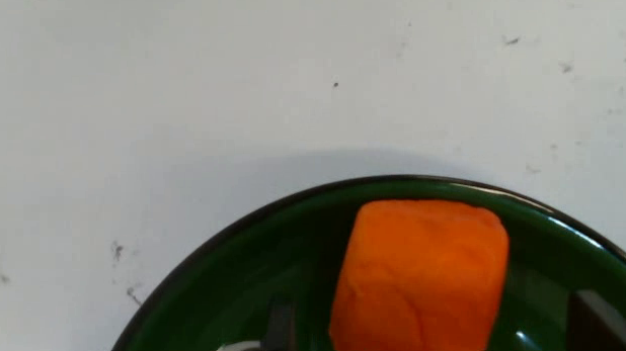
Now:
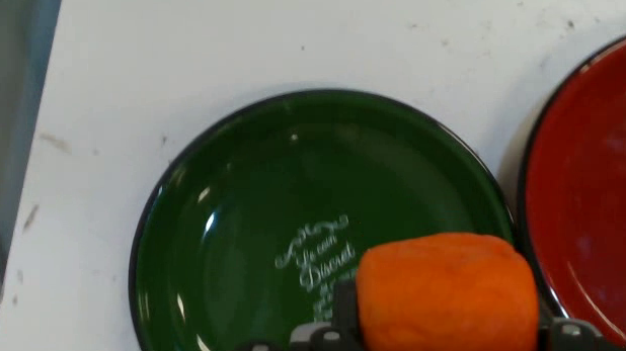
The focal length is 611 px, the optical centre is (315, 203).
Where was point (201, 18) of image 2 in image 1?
[167, 43]
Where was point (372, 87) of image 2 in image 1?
[457, 151]
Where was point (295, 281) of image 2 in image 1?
out of view
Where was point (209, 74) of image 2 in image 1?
[186, 137]
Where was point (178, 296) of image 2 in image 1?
out of view
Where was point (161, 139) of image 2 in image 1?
[112, 253]
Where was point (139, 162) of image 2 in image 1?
[76, 296]
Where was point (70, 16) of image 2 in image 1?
out of view
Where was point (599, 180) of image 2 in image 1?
out of view
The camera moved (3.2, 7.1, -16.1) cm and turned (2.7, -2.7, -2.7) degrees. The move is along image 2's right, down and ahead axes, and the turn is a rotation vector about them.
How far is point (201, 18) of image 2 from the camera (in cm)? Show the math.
Same point in image 1: (167, 43)
Lens distortion: small
Corrected for the turn = (167, 43) rotated by (-2.7, 2.7, 2.7) degrees = (205, 69)
Disparity in y = 69 − 18 = 51 px
Pixels from centre = 69 − 203 = -134 px
Depth = (focal length × move down − pixels from centre × move ahead) / disparity = (611 × 7.1 − (-134) × (-16.1)) / 51 = (4338.1 − 2157.4) / 51 = 2180.7 / 51 = 42.8 cm
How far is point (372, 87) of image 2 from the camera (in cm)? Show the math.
Same point in image 1: (457, 151)
Lens distortion: small
Corrected for the turn = (457, 151) rotated by (-2.7, 2.7, 2.7) degrees = (489, 187)
Disparity in x = 489 − 372 = 117 px
Pixels from centre = 489 − 315 = 174 px
Depth = (focal length × move right − pixels from centre × move ahead) / disparity = (611 × 3.2 − 174 × (-16.1)) / 117 = (1955.2 − (-2801.4)) / 117 = 4756.6 / 117 = 40.7 cm
